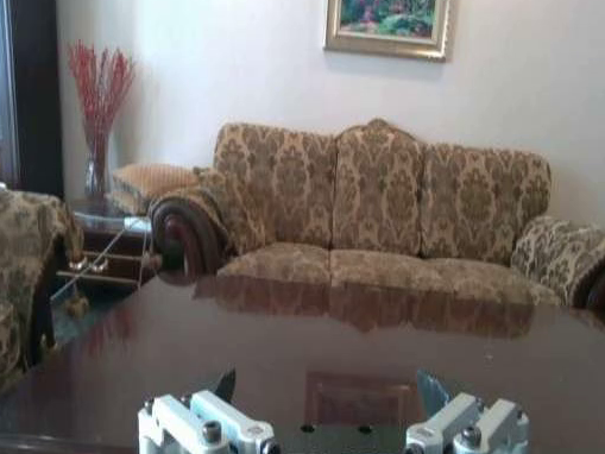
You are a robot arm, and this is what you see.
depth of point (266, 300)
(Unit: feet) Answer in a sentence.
It's roughly 4.1 ft from the lens.
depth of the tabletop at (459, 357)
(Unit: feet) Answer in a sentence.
It's roughly 3.2 ft from the lens.
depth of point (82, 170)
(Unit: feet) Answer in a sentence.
It's roughly 9.1 ft from the lens.
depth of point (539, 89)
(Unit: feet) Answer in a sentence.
It's roughly 8.4 ft from the lens.
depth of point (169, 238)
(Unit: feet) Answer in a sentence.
It's roughly 6.1 ft from the lens.
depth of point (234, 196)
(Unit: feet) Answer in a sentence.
It's roughly 6.6 ft from the lens.
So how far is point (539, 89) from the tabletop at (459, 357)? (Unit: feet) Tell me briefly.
Best guess: 7.2 ft.
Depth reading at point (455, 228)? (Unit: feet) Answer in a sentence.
The camera is 7.6 ft from point (455, 228).
